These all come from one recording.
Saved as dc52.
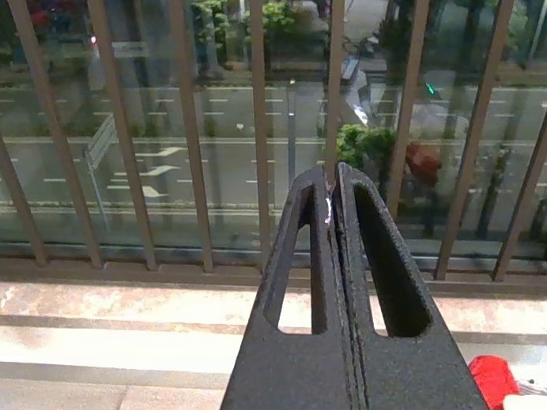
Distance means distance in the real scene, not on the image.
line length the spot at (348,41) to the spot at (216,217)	46.3 centimetres.
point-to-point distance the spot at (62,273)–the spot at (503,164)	96.7 centimetres.
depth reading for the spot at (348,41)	81.5 centimetres.
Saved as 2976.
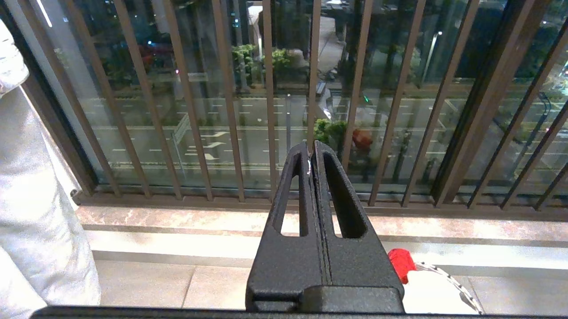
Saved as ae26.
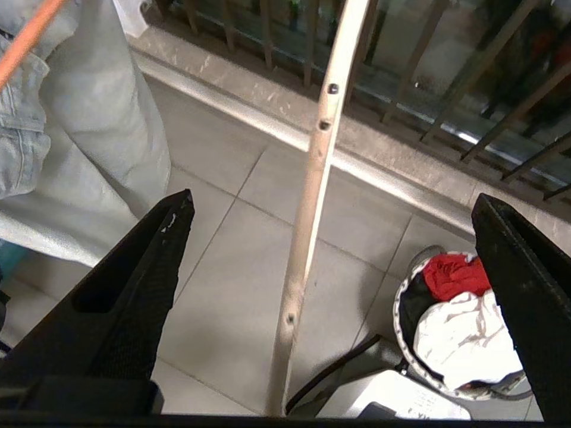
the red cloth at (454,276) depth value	97.5 centimetres.
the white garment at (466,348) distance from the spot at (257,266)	71.5 centimetres.
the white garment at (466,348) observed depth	88.4 centimetres.
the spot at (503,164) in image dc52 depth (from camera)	95.4 centimetres.
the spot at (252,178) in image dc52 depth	101.1 centimetres.
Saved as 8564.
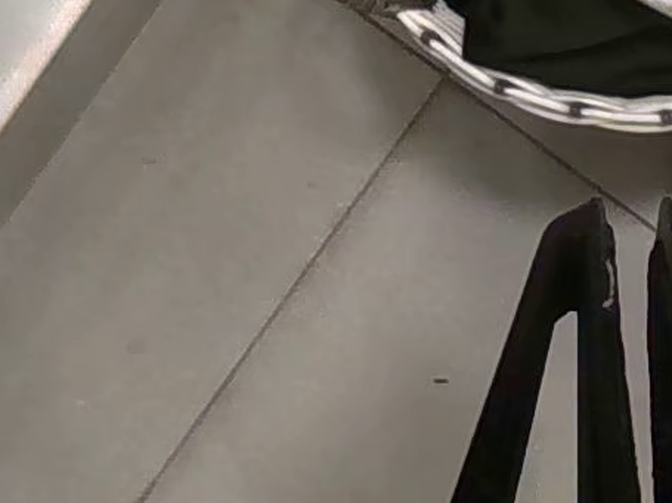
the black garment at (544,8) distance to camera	43.6 centimetres.
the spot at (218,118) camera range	85.0 centimetres.
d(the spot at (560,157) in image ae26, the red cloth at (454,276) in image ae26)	38.8 centimetres.
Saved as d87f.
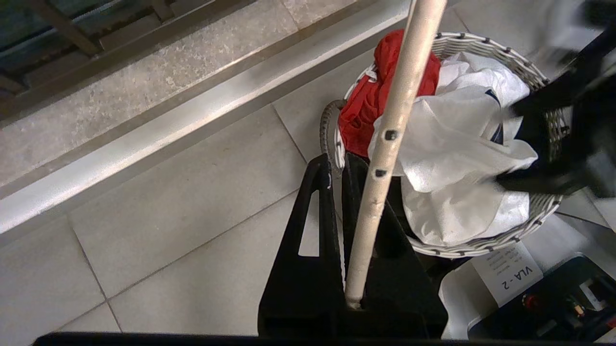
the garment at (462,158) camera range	35.9 centimetres.
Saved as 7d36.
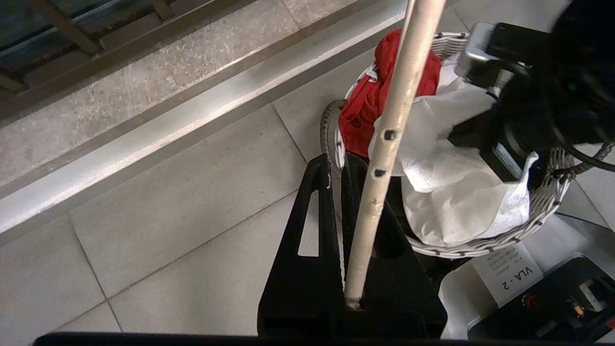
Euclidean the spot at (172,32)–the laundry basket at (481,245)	61.7 centimetres.
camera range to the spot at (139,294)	77.1 centimetres.
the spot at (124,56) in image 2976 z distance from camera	83.3 centimetres.
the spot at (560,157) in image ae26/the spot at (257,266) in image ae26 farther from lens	The spot at (257,266) in image ae26.
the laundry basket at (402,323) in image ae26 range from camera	98.5 centimetres.
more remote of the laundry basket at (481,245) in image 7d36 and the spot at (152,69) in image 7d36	The spot at (152,69) in image 7d36.
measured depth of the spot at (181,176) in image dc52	102.1 centimetres.
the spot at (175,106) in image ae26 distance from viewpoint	149.8 centimetres.
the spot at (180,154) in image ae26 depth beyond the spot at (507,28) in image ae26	79.2 centimetres.
